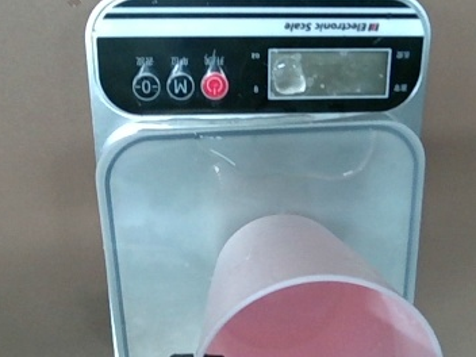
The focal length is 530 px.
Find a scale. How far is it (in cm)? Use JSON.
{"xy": [246, 106], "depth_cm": 23.1}
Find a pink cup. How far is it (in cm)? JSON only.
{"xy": [327, 352], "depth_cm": 22.0}
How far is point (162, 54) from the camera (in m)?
0.221
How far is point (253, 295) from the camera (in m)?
0.145
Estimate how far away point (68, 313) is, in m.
0.277
